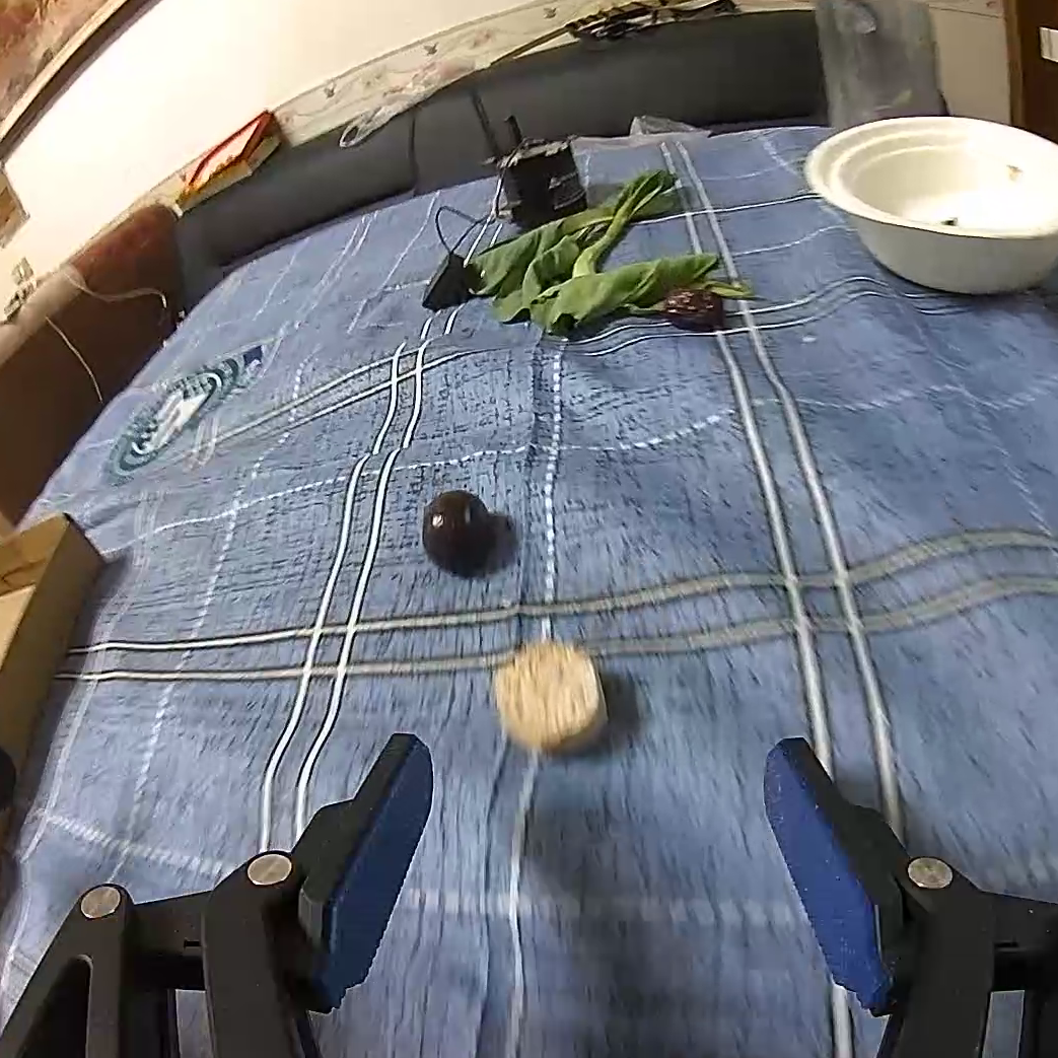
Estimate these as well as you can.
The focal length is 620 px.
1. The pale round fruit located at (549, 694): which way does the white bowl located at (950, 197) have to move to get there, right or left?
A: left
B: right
A
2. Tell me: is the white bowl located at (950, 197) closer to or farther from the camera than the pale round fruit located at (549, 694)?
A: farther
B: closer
A
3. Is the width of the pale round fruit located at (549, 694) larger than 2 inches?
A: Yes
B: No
B
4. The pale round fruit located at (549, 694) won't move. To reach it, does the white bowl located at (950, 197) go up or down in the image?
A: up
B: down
B
